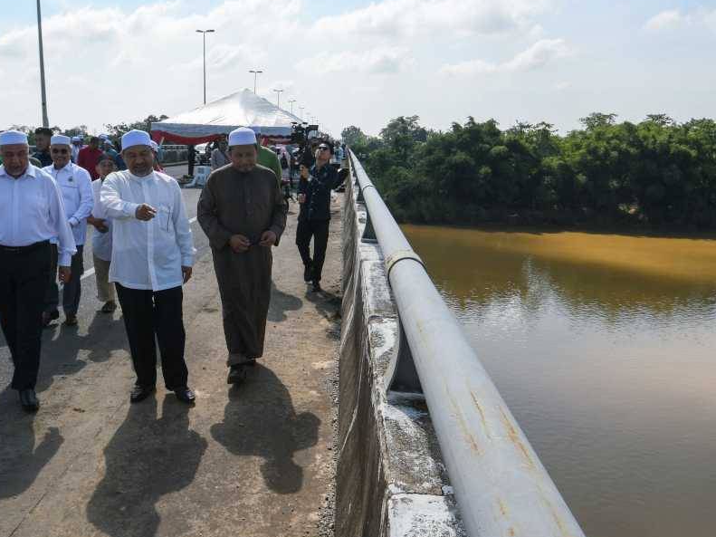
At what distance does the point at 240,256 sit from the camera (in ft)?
16.1

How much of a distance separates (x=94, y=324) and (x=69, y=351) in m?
0.80

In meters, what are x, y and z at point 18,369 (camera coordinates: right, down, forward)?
(-2.07, 0.61, 4.28)

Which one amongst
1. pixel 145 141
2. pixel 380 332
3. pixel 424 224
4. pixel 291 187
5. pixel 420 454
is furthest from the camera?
pixel 424 224

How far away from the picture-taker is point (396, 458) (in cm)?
189

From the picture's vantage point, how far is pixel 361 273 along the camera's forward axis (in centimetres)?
417

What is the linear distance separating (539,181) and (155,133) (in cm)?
2391

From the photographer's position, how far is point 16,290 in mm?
4451

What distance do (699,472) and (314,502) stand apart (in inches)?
329

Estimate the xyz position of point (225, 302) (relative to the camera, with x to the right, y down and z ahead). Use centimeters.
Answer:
(-93, 24, 490)

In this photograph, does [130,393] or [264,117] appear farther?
[264,117]

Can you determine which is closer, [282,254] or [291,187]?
[282,254]

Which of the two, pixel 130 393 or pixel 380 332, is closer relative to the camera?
pixel 380 332

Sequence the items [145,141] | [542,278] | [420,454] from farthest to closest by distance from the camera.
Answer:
[542,278]
[145,141]
[420,454]

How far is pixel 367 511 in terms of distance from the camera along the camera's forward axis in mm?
2119

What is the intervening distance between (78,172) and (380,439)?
4990 mm

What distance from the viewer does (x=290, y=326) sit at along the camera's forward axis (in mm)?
6207

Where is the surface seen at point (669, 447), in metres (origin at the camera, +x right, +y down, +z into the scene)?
(4.76, 2.74, 10.30)

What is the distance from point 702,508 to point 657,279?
1632cm

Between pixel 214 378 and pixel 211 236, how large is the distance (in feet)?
3.27

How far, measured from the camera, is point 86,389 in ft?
15.2

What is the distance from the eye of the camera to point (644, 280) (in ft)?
76.9

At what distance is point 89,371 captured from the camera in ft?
16.3
